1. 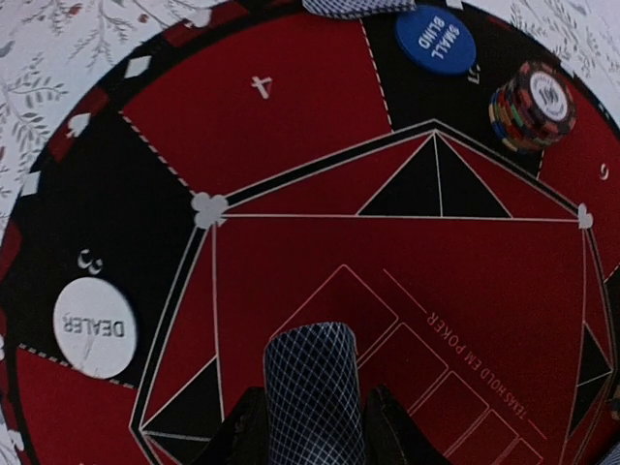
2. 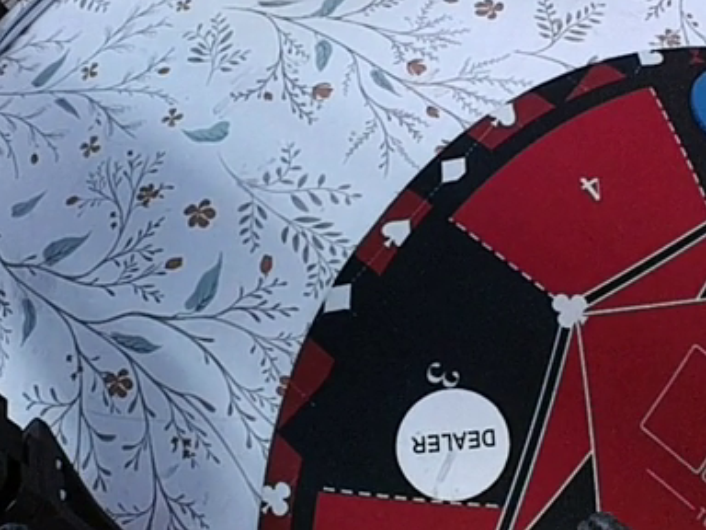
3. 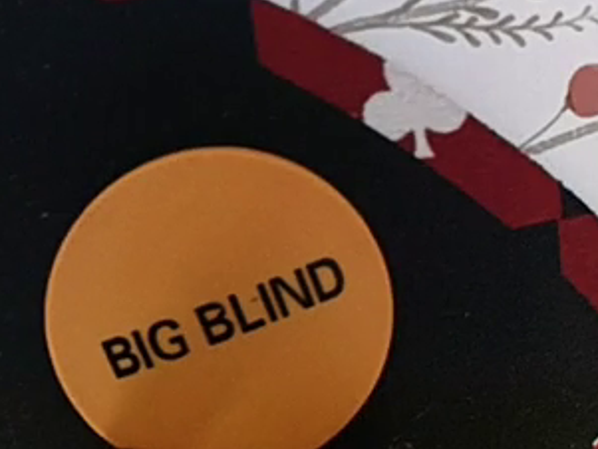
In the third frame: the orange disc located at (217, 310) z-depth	4 inches
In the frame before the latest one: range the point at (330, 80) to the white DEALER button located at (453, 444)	8 inches
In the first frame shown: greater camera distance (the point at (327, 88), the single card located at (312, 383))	The point at (327, 88)
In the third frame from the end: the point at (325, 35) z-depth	6 inches
